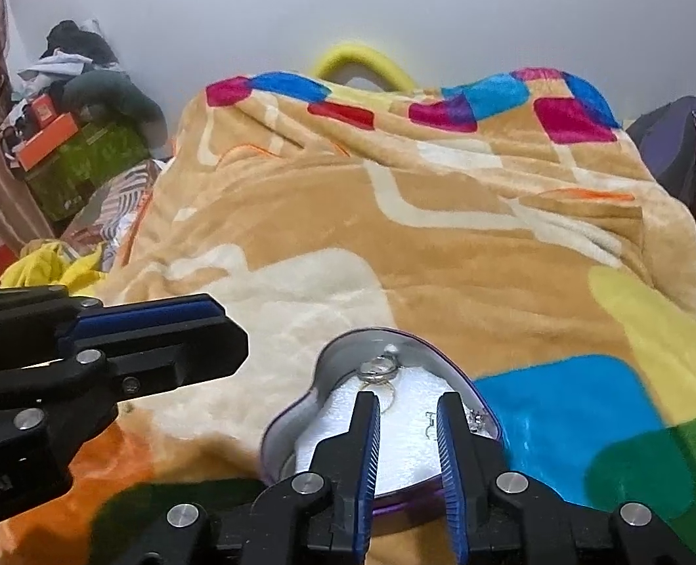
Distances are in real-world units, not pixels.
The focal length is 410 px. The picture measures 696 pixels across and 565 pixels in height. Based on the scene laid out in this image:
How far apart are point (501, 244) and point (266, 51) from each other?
4.557 ft

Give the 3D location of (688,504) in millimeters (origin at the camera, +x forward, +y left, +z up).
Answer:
(113, -151, -101)

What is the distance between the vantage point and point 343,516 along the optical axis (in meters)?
0.07

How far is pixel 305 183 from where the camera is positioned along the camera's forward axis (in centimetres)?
34.8

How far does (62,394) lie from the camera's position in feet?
0.24

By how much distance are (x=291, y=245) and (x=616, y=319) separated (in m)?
0.23

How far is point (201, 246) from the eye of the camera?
0.35m

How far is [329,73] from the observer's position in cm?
129.5

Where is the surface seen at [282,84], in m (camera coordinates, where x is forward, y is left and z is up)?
(0.664, 0.126, 0.355)

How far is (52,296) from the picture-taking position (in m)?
0.12

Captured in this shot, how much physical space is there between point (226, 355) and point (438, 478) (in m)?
0.09

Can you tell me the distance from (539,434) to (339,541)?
13.9 cm

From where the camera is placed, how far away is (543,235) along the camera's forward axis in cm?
28.4

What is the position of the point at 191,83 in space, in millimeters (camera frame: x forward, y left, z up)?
(1454, 671, 823)

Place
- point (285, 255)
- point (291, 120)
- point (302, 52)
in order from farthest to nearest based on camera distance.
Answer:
point (302, 52), point (291, 120), point (285, 255)

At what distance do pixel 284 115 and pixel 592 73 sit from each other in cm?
109.5

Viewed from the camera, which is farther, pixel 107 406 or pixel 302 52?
pixel 302 52

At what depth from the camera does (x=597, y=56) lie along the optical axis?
0.99m

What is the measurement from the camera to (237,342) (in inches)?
4.80

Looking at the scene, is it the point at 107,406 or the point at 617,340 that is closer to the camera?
the point at 107,406

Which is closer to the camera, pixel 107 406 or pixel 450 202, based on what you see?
pixel 107 406

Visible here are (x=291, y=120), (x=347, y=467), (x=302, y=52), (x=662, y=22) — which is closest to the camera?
(x=347, y=467)

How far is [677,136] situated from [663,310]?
111.7 centimetres
